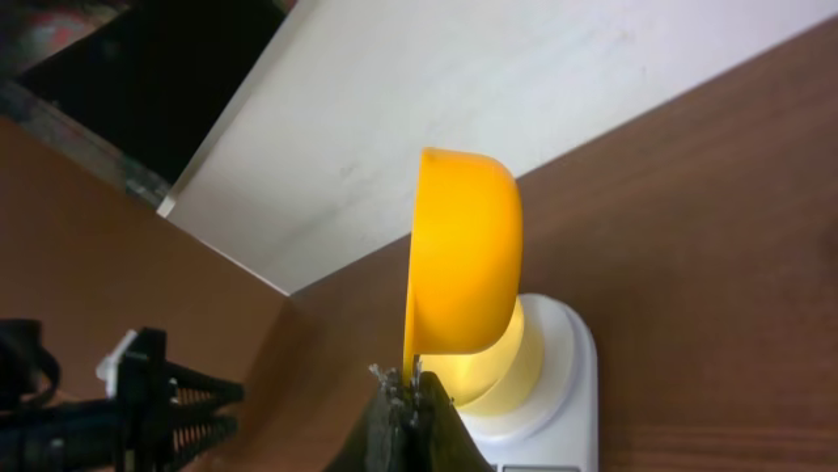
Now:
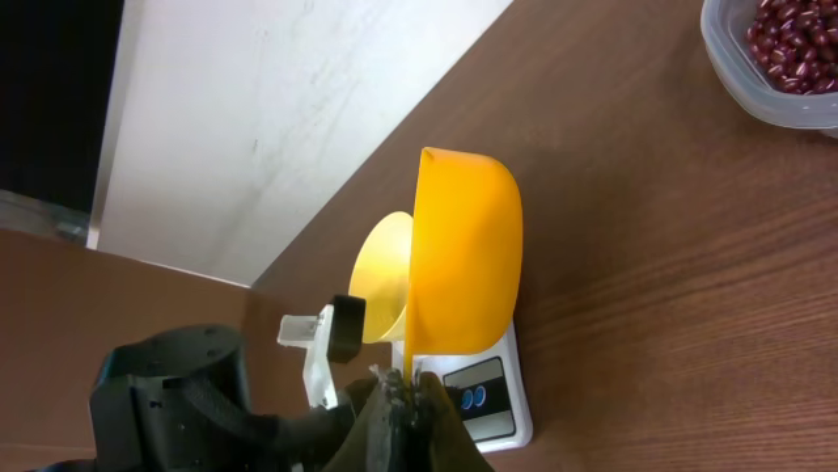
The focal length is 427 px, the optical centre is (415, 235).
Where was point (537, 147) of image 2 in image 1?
[655, 261]
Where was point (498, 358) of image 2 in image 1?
[575, 467]
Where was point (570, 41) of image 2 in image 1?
[711, 166]
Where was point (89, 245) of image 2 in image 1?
[160, 212]
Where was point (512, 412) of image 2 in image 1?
out of view
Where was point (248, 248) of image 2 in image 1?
[302, 259]
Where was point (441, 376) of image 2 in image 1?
[504, 467]
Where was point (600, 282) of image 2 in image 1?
[716, 428]
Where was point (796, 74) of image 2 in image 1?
out of view
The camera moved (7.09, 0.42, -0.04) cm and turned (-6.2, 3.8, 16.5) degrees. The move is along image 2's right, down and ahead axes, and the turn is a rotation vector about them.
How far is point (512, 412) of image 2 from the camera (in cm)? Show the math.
Match in image 1: out of view, so can't triangulate
Depth by eye ≈ 29.8 cm
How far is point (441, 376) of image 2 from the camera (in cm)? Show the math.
Match in image 1: (504, 467)
Lens distortion: small
With the camera's turn undone = (504, 467) rotated by (6.2, -3.8, -16.5) degrees = (523, 380)
Shift in x = 523 - 441 = 82 px
Pixels from centre = 523 - 415 = 108 px
Depth = (focal length × move right - pixels from centre × move ahead) / shift = (427 × 7.09 - 108 × (-0.04)) / 82 = (3027.43 - (-4.32)) / 82 = 3031.75 / 82 = 37.0 cm
